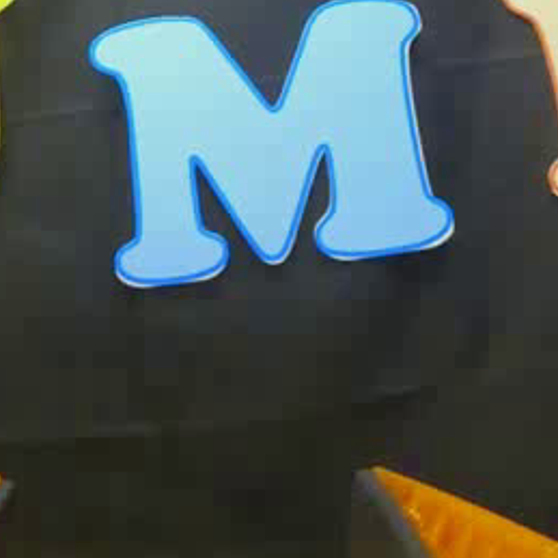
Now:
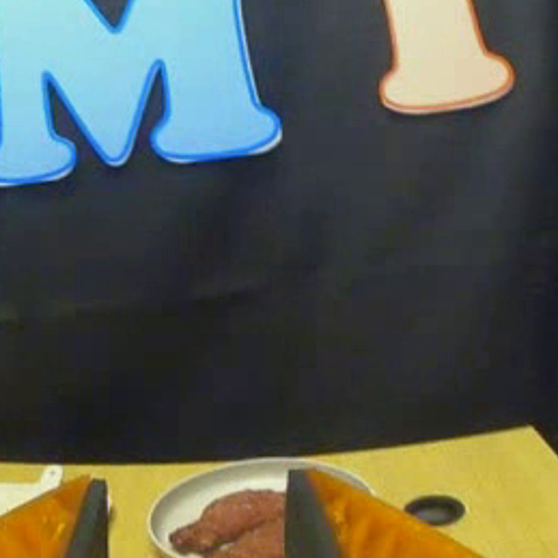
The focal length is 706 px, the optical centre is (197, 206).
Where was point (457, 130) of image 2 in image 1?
out of view
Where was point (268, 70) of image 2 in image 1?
[439, 155]
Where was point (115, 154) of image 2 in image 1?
[273, 251]
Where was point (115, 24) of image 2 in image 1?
[272, 101]
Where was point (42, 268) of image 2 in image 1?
[185, 376]
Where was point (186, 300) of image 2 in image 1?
[347, 409]
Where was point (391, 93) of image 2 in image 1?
out of view
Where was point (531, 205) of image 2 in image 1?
out of view
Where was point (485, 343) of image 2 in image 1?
out of view
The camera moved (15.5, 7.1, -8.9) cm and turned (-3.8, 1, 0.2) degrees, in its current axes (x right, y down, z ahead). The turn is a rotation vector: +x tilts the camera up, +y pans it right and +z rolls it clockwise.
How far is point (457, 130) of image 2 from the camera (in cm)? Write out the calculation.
In image 1: out of view, so can't triangulate
Depth ~ 77.2 cm
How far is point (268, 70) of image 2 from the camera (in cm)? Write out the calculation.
In image 1: (439, 155)
Lens distortion: too large to triangulate
Depth ~ 77.9 cm
